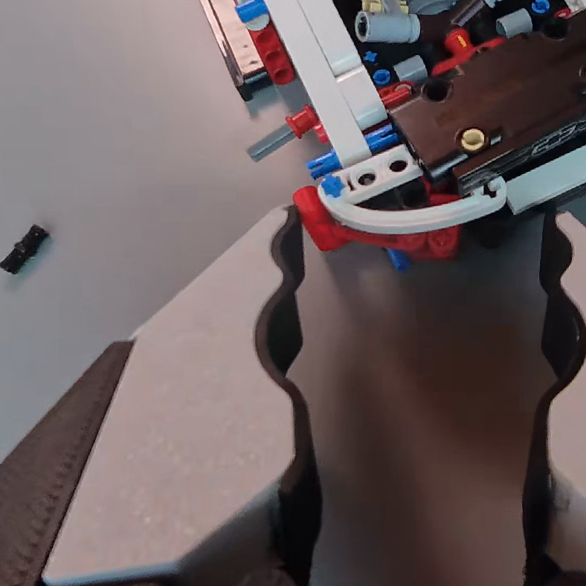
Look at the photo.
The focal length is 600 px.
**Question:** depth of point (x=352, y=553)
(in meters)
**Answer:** 0.146 meters

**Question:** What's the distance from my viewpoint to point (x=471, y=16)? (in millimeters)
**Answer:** 151 millimeters

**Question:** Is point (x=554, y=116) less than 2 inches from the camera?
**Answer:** no

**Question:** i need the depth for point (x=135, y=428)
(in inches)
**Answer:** 3.3 inches

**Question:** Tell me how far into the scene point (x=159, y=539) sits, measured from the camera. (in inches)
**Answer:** 2.8 inches

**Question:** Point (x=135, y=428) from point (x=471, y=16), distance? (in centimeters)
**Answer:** 13.2 centimeters

